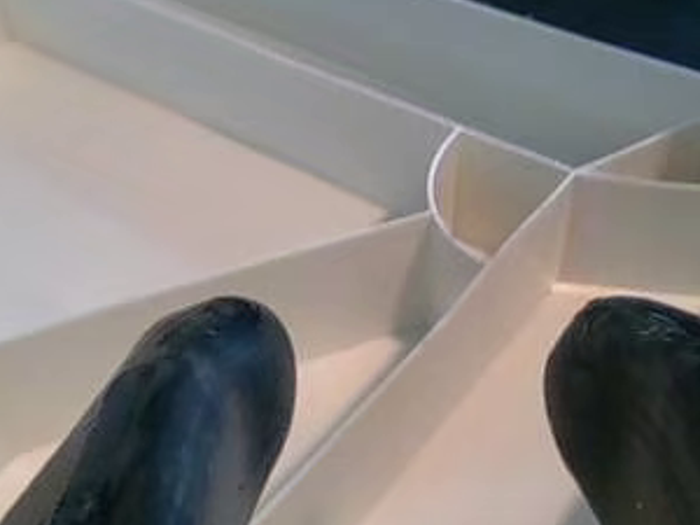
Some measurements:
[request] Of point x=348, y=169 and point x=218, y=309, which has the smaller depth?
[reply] point x=218, y=309
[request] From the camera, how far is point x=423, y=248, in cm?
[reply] 20.9 centimetres
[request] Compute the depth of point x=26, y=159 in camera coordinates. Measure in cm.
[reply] 27.9 centimetres
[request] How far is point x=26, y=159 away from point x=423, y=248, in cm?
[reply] 13.4 centimetres
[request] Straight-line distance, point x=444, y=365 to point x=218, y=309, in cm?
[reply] 9.9 centimetres
